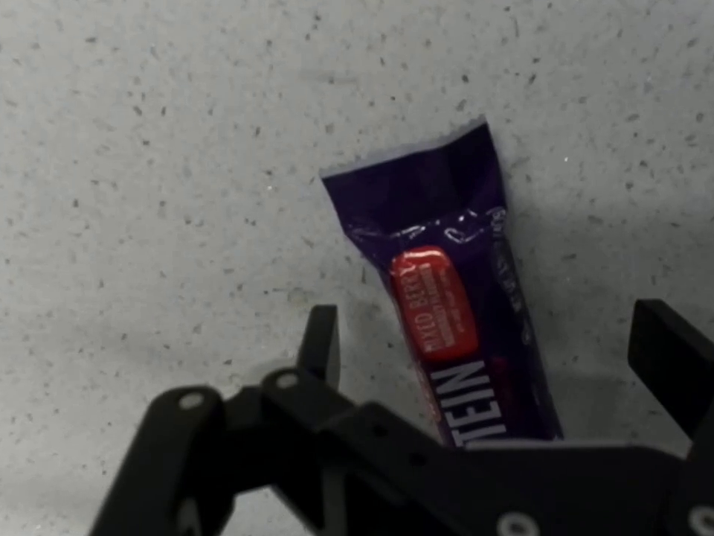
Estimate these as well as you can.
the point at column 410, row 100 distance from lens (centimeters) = 15
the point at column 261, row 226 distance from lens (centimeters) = 17
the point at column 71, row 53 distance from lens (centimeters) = 16
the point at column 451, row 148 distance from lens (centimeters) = 15
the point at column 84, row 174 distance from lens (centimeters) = 17
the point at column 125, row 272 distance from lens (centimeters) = 18
